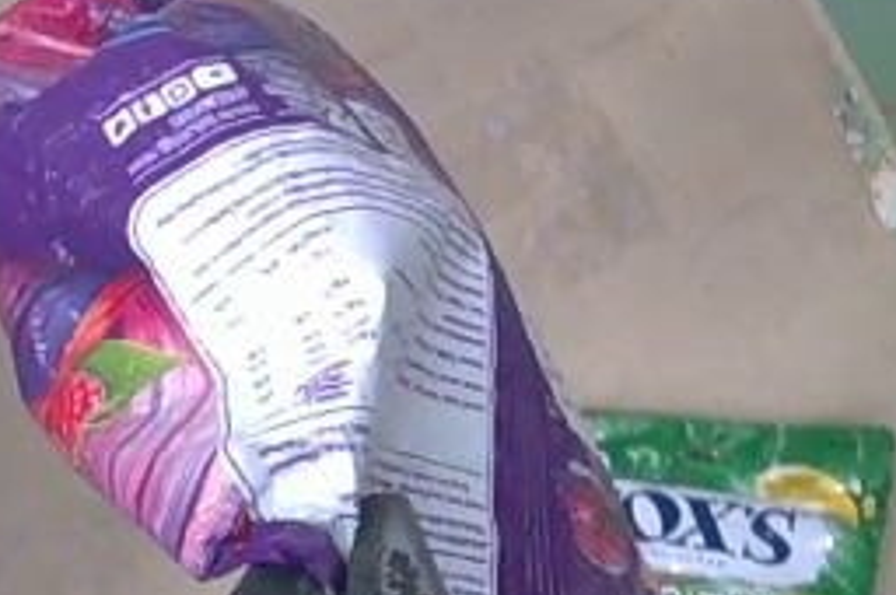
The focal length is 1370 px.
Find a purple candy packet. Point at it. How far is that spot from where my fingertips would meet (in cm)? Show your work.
Where the fingertips would meet: at (351, 524), depth ≈ 14.8 cm
Purple candy packet: at (306, 351), depth ≈ 13.8 cm
Forward = object depth - fingertip depth = 13.8 - 14.8 = -1.0 cm
Right of the fingertips ≈ -0.4 cm
Down from the fingertips ≈ -1.9 cm
Straight-line distance = sqrt(forward^2 + right^2 + down^2) = sqrt((-1.0)^2 + (-0.4)^2 + (-1.9)^2) = 2.2 cm
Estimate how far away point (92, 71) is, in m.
0.159
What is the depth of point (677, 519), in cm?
43.7
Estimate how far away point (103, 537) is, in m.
0.517
